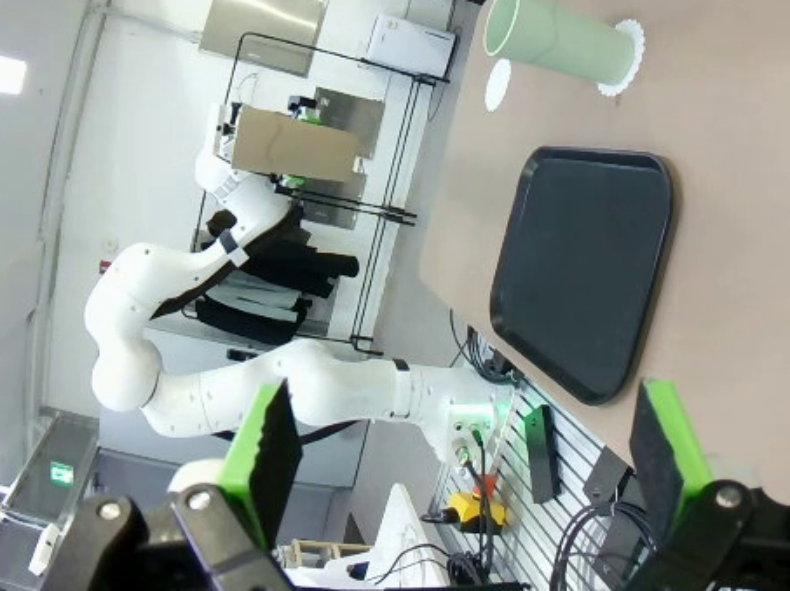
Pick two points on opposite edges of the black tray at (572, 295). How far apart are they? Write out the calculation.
Real span ≈ 26.3 cm
Opposite edges: (552, 376), (608, 153)
Span in pixels = √((608 − 552)² + (376 − 153)²) = 230 px
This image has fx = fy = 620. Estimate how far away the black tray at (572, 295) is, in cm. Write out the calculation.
Distance from the camera = focal length × real span ÷ span in pixels = 620 × 26.3 ÷ 230 = 70.9 cm
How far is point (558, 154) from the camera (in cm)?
79.3
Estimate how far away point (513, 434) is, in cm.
103.3
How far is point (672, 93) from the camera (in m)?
0.60
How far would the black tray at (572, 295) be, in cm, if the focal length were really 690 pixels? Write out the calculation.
Distance from the camera = focal length × real span ÷ span in pixels = 690 × 26.3 ÷ 230 = 78.9 cm
